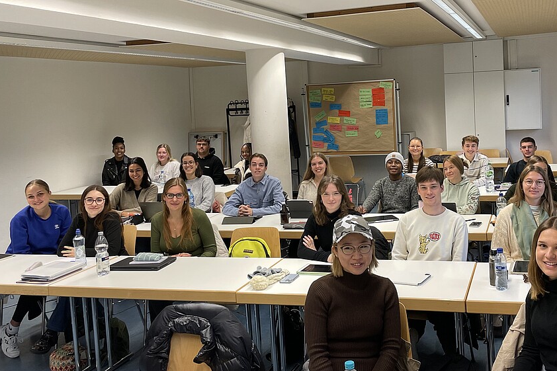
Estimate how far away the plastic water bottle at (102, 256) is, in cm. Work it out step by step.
Edges: (100, 231), (104, 275)
Physical size ≈ 30.6 cm
Size in the image = √((104 − 100)² + (275 − 231)²) = 44 px
Focal length ≈ 650 px
Distance = focal length × physical size ÷ size in the image = 650 × 30.6 ÷ 44 = 452.0 cm
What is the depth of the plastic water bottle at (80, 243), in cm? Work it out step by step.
Edges: (77, 229), (80, 262)
Physical size ≈ 24.3 cm
Size in the image = √((80 − 77)² + (262 − 229)²) = 33 px
Distance = focal length × physical size ÷ size in the image = 650 × 24.3 ÷ 33 = 478.6 cm
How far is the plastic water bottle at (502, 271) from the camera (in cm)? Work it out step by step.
Edges: (500, 247), (502, 290)
Physical size ≈ 23.6 cm
Size in the image = √((502 − 500)² + (290 − 247)²) = 43 px
Distance = focal length × physical size ÷ size in the image = 650 × 23.6 ÷ 43 = 356.7 cm
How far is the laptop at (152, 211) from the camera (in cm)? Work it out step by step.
Edges: (139, 206), (162, 206)
Physical size ≈ 22.7 cm
Size in the image = 162 − 139 = 23 px
Distance = focal length × physical size ÷ size in the image = 650 × 22.7 ÷ 23 = 641.5 cm
